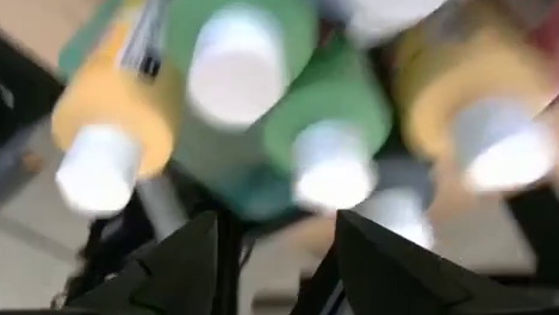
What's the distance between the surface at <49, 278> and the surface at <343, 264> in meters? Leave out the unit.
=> 2.519
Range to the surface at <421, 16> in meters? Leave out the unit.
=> 0.094
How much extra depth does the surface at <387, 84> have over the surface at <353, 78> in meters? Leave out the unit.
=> 0.038
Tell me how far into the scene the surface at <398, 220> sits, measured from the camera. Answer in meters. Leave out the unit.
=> 0.158
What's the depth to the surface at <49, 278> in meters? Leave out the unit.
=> 2.120
